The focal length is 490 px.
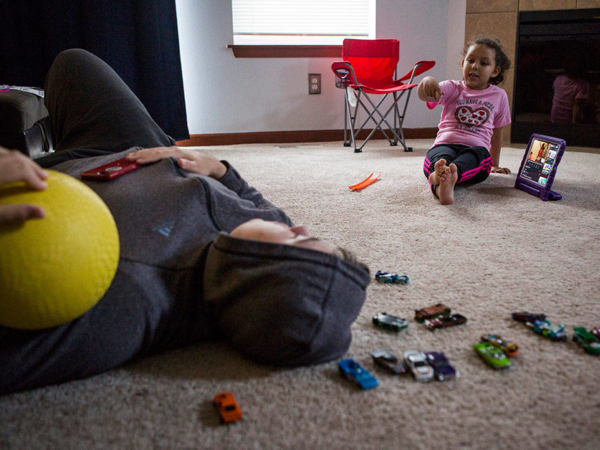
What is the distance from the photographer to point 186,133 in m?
3.62

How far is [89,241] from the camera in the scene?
2.17ft

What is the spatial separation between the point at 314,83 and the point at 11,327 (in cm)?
353

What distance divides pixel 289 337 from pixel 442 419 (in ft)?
0.80

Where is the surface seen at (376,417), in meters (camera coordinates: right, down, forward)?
(0.11, 0.27, 0.68)

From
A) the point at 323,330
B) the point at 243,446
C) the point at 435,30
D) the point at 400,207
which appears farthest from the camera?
the point at 435,30

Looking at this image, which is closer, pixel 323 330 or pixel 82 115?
pixel 323 330

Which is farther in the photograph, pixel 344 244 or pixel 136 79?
pixel 136 79

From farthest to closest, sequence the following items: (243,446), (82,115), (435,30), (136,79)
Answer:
(435,30), (136,79), (82,115), (243,446)

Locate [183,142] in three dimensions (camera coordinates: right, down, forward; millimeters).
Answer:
(-923, -655, 3895)

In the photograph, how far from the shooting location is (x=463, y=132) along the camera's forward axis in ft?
7.41

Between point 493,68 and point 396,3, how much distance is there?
6.16 ft

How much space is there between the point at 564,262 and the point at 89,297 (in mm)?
1114

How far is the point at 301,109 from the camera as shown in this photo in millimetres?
3998

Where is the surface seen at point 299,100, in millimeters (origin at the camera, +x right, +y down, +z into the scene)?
(-5, -1007, 3982)

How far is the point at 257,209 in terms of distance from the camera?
105cm

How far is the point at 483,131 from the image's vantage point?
7.49 ft

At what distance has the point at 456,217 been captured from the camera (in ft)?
5.54

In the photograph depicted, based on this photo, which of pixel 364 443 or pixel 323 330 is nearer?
pixel 364 443

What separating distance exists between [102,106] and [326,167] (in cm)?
152

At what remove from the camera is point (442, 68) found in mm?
4051

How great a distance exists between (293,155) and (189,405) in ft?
8.42

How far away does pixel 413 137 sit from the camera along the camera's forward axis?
420 centimetres
